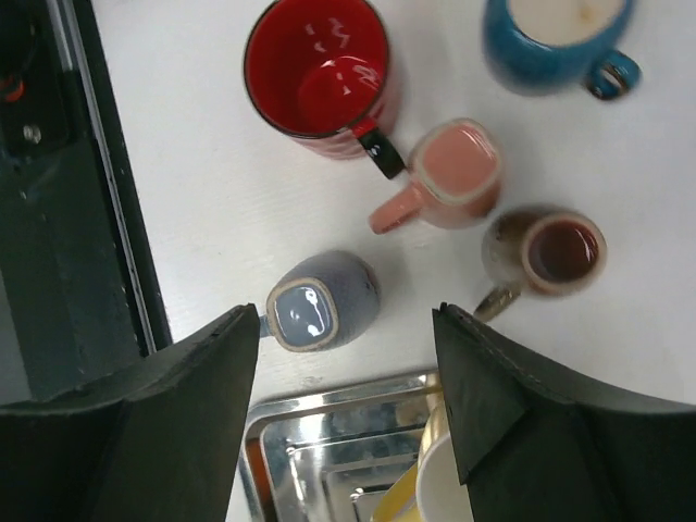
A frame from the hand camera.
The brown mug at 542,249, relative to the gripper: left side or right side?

Right.

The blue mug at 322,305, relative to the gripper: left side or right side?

Left.

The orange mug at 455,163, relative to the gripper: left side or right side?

Right.

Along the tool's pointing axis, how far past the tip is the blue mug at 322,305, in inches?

2.2 inches.

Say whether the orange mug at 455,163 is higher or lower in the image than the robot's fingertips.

Higher.

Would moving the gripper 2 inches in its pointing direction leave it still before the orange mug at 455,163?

Yes.

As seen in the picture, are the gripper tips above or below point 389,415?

Above.

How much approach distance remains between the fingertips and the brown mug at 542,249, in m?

0.067 metres.

